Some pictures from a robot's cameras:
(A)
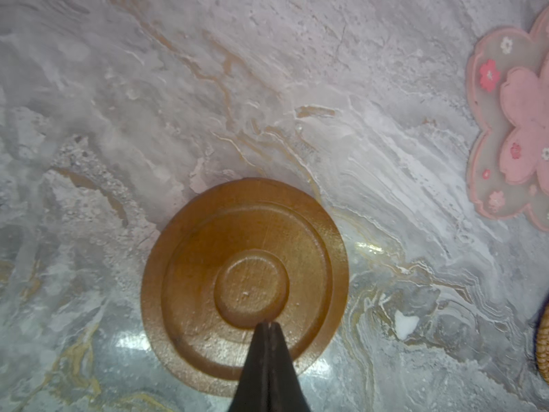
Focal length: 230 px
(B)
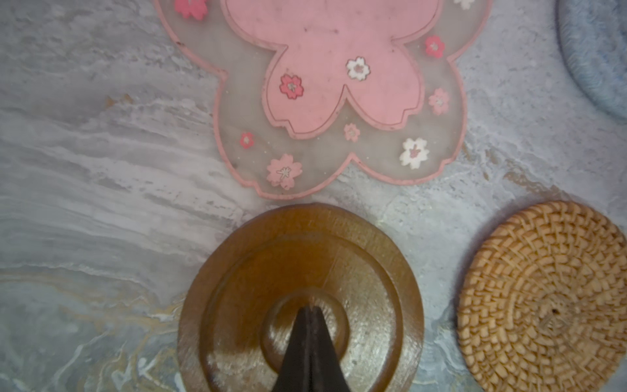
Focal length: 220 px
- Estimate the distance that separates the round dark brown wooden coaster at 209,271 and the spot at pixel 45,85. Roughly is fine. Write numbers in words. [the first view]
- one hundred five millimetres
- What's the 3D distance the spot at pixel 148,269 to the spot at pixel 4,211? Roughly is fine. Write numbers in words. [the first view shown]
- sixty-four millimetres
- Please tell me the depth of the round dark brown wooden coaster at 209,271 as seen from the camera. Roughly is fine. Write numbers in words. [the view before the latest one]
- one hundred fourteen millimetres
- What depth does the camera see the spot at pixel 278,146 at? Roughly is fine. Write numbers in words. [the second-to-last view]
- one hundred twenty-six millimetres
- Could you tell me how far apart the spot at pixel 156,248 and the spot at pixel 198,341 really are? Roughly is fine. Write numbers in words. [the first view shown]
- forty-nine millimetres
